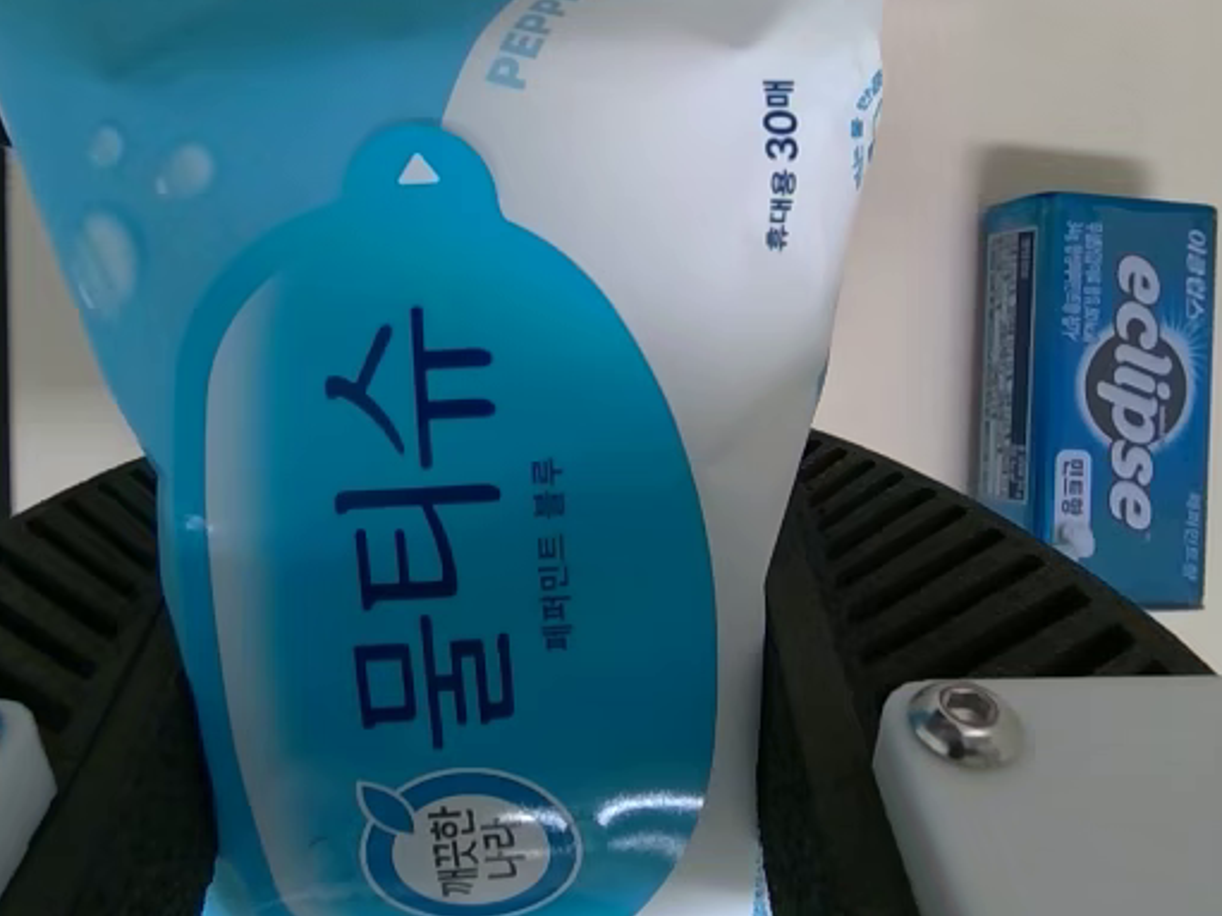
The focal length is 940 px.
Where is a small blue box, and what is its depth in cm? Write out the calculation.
Location: (1098, 283)
Endpoints: (981, 396), (1208, 403)
Size in pixels = √((1208 − 981)² + (403 − 396)²) = 227 px
Actual size ≈ 4.1 cm
Distance from the camera = focal length × actual size / size in pixels = 940 × 4.1 / 227 = 17.0 cm
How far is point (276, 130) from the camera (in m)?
0.068
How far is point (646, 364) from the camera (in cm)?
7.3
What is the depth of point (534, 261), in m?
0.071
